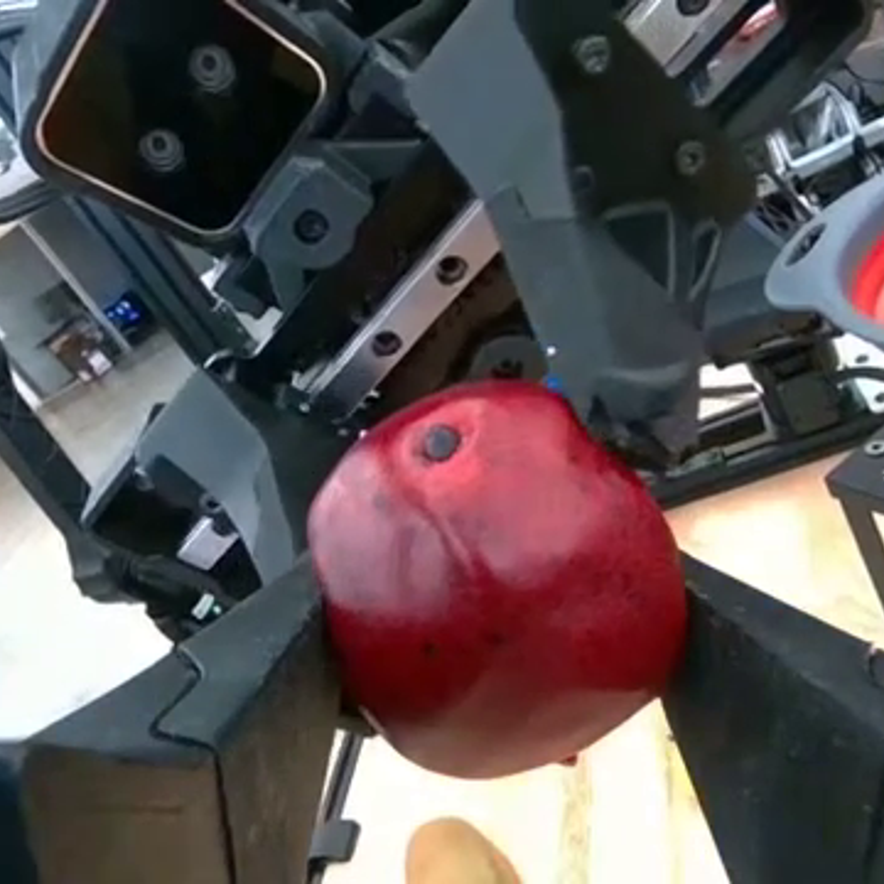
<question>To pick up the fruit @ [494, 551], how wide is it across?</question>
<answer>39mm.</answer>
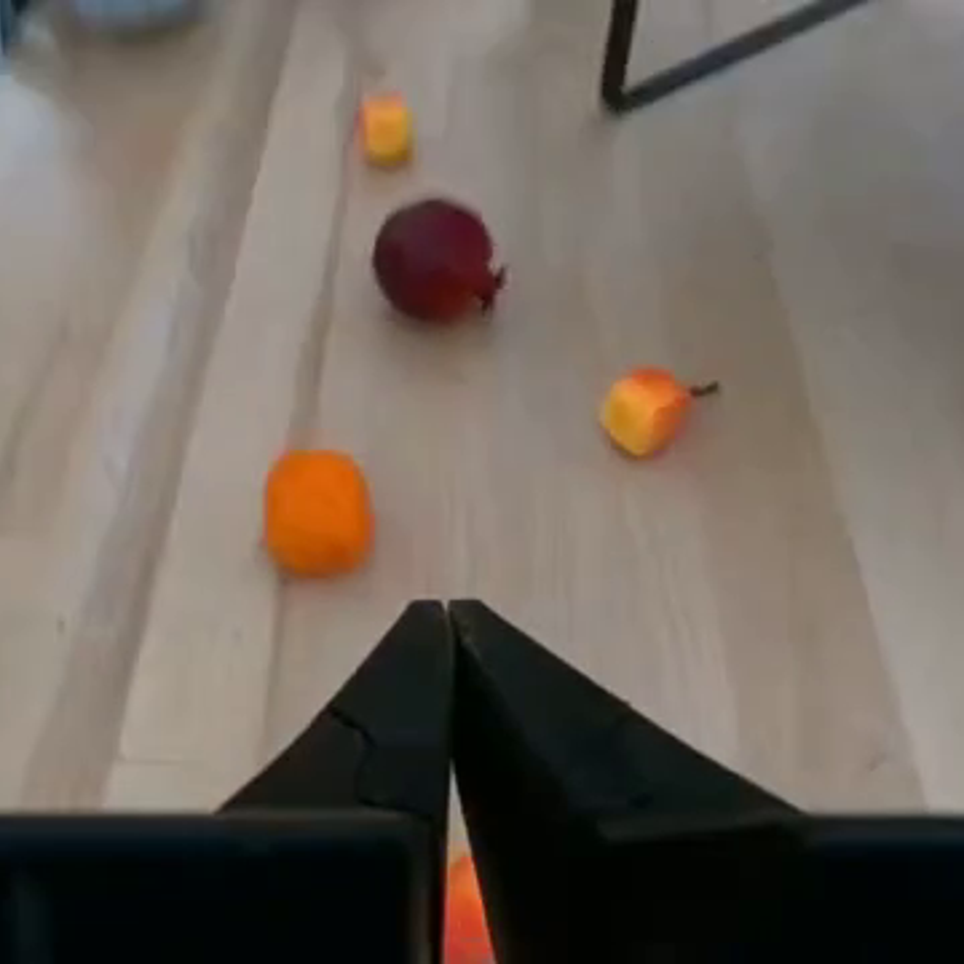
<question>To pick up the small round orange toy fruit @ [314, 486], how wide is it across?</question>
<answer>34mm.</answer>
